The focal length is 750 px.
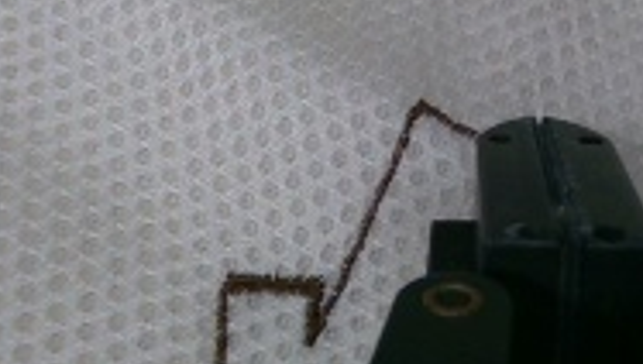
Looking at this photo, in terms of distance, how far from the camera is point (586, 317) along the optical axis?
73mm

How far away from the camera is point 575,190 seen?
0.080 meters

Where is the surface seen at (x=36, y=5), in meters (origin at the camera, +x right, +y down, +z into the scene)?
(-0.050, -0.032, 0.142)

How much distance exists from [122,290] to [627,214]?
7.9 centimetres

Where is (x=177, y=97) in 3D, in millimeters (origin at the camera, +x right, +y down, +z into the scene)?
(-23, -14, 130)

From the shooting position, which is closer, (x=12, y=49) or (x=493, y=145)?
(x=493, y=145)

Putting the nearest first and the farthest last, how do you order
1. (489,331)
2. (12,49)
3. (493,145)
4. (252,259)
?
(489,331) → (493,145) → (252,259) → (12,49)

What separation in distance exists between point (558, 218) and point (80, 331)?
78 mm

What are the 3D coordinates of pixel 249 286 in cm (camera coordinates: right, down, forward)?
(-1.0, 1.6, 11.8)

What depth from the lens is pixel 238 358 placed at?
115 millimetres

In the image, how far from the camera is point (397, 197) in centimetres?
11.6

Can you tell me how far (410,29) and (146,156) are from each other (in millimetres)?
48

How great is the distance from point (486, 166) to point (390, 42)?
0.144 feet

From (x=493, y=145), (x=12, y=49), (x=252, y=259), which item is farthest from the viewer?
(x=12, y=49)

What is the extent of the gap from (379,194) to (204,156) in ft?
0.097

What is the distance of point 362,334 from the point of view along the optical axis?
0.111 metres

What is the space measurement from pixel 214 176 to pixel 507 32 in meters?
0.053

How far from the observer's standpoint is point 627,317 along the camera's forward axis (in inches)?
2.84

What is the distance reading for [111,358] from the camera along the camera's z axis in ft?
0.395

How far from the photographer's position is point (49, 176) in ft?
0.432

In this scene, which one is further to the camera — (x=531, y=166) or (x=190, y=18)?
(x=190, y=18)

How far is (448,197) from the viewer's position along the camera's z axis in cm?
10.9

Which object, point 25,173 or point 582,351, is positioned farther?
point 25,173
